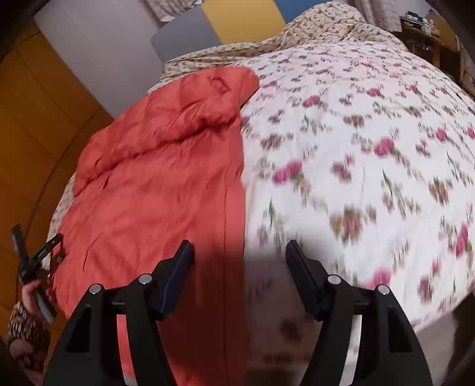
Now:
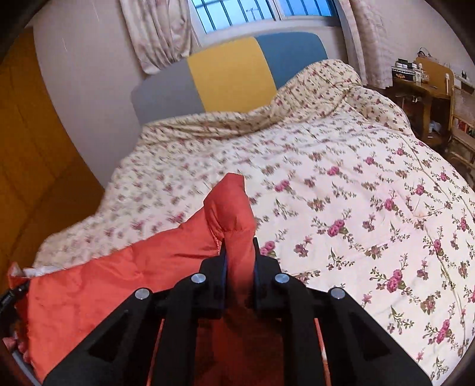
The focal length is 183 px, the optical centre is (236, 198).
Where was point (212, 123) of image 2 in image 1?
[229, 52]
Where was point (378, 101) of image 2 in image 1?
[378, 33]
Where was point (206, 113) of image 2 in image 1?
[223, 45]
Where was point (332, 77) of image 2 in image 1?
[337, 15]
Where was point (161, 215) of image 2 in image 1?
hidden
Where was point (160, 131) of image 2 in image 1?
[182, 64]
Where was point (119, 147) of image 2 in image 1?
[141, 90]
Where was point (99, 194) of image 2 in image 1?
hidden
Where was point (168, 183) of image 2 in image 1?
hidden
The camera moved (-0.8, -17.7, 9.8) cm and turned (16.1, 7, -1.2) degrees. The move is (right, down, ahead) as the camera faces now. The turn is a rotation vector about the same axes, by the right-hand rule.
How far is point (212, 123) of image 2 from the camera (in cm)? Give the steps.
Same point in image 1: (229, 52)
Lens distortion: too large to triangulate
Depth ≈ 81.0 cm
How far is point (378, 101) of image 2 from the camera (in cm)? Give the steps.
Same point in image 1: (378, 33)
Lens distortion: too large to triangulate
Depth ≈ 50.7 cm
